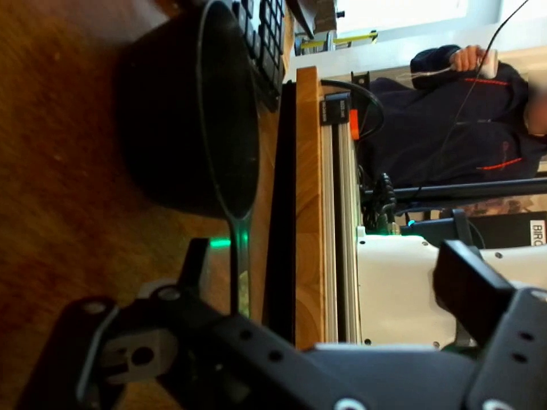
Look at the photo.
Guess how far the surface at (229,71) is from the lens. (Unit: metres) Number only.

0.207

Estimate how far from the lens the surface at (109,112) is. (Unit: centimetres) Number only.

15.5

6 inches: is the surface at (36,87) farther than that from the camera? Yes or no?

No

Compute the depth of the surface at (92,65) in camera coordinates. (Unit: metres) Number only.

0.146

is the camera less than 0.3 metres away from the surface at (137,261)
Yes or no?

Yes

